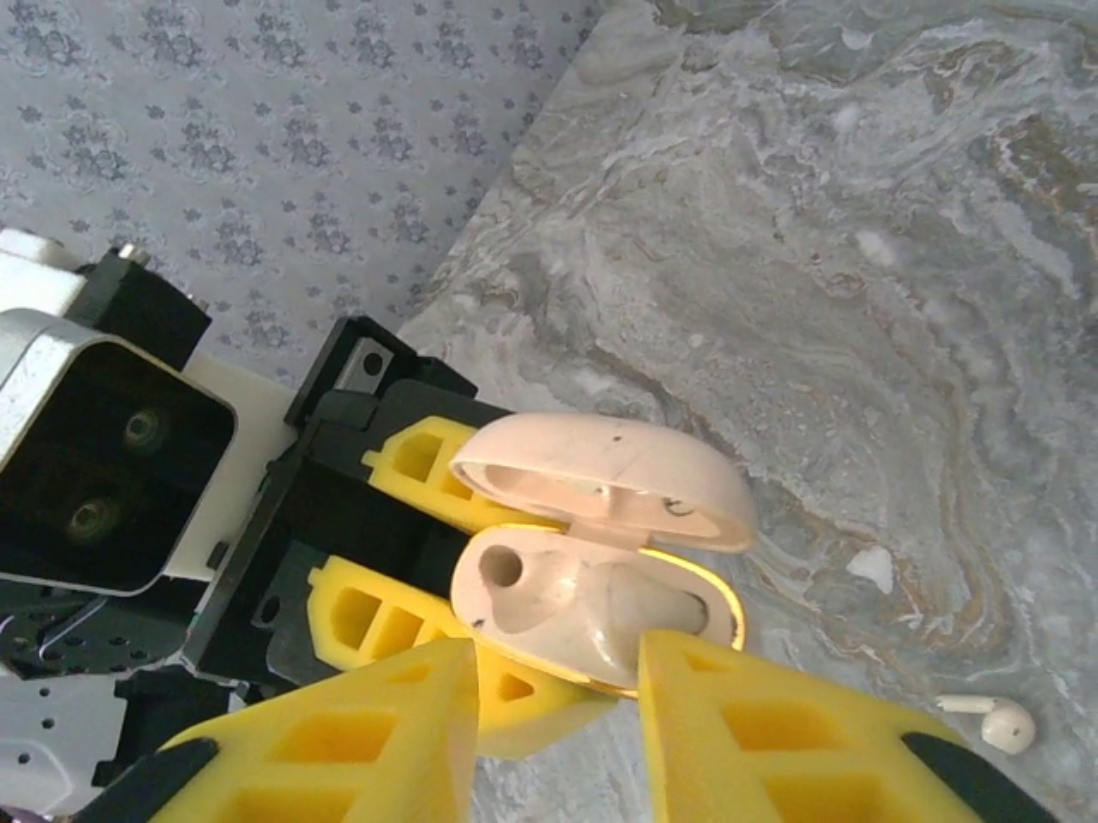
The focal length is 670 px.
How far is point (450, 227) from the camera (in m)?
0.75
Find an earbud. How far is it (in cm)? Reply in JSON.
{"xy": [1007, 727], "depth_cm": 23.8}
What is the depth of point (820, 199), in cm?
41.0
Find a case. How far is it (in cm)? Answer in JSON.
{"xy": [567, 599], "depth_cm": 11.0}
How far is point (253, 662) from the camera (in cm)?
15.1
